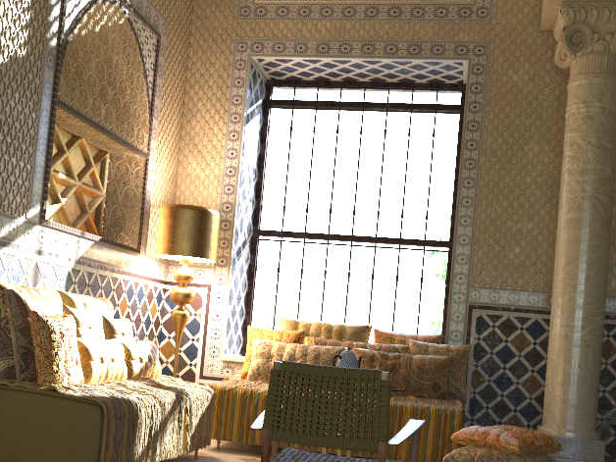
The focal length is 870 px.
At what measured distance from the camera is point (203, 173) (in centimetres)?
1152

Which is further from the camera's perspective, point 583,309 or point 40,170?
point 583,309

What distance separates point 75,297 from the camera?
8.32m

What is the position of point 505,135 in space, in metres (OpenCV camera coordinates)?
(2.42, -1.15, 10.86)

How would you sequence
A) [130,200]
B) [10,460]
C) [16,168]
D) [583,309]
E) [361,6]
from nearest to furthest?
[10,460] → [16,168] → [583,309] → [130,200] → [361,6]

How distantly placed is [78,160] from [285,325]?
3.24 metres

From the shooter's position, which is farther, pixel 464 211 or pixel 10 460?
pixel 464 211

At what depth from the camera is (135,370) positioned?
837 cm

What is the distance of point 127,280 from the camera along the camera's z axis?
33.1 feet

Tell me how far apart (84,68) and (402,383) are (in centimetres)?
484

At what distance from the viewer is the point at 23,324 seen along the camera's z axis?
694cm

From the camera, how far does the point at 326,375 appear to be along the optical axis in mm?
4415

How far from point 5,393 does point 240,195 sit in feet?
17.7

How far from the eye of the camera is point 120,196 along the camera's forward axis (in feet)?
33.4

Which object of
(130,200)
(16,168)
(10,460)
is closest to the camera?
(10,460)

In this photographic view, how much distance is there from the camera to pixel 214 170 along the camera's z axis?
453 inches

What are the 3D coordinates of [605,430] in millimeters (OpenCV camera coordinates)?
(3496, 2339, 10155)

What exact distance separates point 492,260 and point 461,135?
2064 mm

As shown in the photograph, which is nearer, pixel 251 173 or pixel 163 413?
pixel 163 413

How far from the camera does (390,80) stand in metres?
12.2

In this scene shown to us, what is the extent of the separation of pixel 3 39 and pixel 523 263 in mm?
6421

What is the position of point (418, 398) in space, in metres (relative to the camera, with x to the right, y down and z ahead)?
(1.24, 1.89, 9.70)

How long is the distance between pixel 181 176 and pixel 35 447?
5.59 m
